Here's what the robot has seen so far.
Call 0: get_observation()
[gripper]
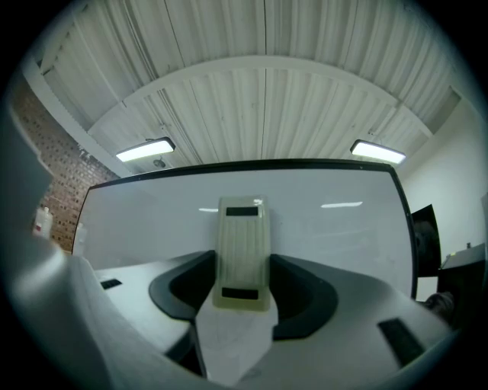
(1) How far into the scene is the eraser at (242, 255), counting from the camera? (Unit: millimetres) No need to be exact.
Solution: 93 millimeters.
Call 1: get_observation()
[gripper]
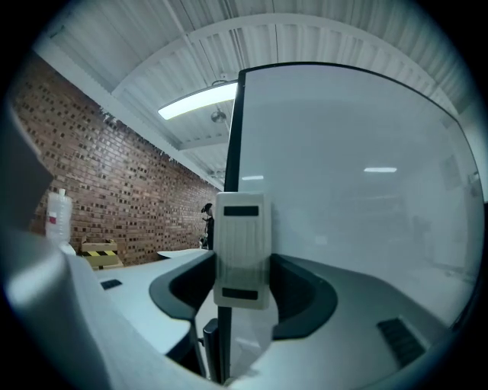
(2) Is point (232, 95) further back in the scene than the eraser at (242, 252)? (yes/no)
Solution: Yes.
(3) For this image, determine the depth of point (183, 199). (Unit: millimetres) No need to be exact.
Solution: 2541 millimeters.
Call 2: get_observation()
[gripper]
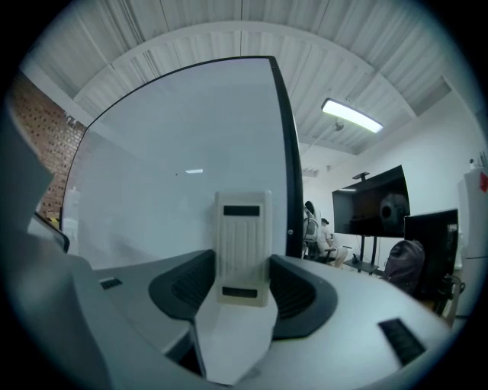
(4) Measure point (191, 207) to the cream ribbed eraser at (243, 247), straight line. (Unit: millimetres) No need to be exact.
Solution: 85 millimeters.
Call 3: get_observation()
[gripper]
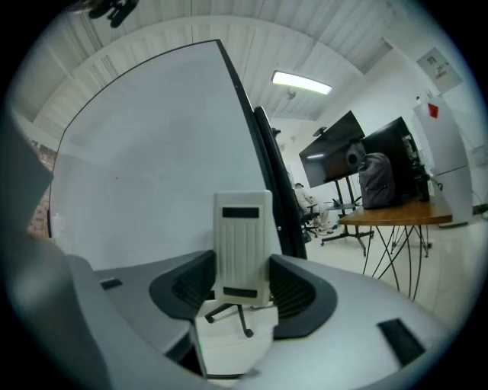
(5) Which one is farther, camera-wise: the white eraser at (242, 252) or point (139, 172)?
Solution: Point (139, 172).
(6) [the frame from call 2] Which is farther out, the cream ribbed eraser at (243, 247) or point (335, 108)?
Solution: Point (335, 108).
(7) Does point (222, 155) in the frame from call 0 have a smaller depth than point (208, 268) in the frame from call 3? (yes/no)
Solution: No.
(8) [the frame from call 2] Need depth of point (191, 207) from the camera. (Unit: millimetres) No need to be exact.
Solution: 139 millimeters.
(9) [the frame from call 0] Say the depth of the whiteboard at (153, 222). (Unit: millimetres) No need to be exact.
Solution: 187 millimeters.
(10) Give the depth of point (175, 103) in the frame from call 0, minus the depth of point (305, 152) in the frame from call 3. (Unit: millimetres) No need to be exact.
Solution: -877 millimeters.
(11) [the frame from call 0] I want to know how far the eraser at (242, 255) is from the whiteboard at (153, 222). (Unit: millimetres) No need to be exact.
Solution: 197 millimeters.
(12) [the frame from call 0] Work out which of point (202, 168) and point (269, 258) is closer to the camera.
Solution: Point (269, 258).
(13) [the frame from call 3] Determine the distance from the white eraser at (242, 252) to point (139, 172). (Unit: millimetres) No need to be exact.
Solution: 244 millimeters.
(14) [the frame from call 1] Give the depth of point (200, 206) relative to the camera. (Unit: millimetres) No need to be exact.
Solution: 3241 millimeters.
